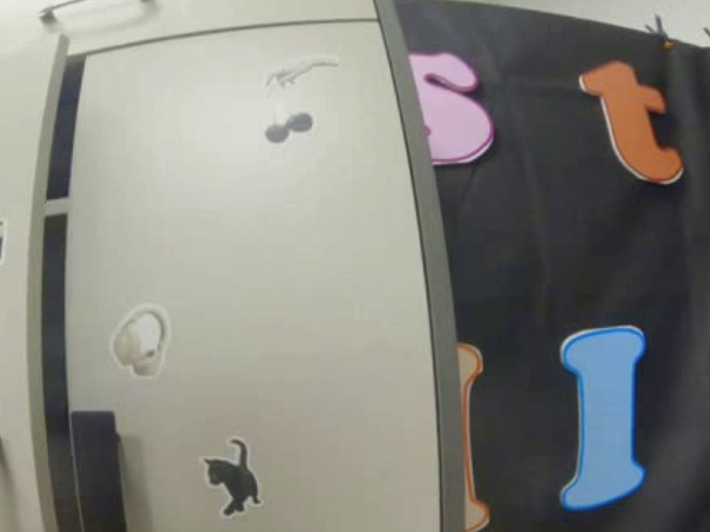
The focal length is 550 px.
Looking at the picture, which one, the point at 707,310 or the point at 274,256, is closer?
the point at 274,256

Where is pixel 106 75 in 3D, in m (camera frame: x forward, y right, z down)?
(0.395, -0.204, -0.194)

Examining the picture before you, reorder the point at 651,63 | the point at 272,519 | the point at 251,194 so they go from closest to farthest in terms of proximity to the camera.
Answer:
the point at 272,519
the point at 251,194
the point at 651,63

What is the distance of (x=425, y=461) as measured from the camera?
33.2cm

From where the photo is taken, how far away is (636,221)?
771 mm

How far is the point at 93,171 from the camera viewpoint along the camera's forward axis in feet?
1.230

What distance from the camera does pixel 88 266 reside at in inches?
14.01

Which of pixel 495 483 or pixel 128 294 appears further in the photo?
pixel 495 483

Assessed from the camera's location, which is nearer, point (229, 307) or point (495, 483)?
point (229, 307)

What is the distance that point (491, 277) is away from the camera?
2.458ft

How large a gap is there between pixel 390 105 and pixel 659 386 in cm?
65.5

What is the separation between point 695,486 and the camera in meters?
0.681

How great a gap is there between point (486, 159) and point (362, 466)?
1.968 feet

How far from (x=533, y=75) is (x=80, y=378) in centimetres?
84.9

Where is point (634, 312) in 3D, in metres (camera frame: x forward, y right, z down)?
(0.743, 0.437, 0.067)

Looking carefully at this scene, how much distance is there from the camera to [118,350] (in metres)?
0.341

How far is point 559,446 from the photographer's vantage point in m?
0.711

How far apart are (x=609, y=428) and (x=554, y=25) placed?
0.807 metres

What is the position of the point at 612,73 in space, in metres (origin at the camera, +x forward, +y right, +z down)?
(0.843, 0.479, -0.413)

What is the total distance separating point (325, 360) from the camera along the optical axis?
34.5 cm

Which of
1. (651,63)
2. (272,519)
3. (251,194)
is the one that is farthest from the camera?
(651,63)

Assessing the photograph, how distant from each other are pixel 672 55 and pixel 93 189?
3.516 feet

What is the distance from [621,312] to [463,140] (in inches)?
14.95
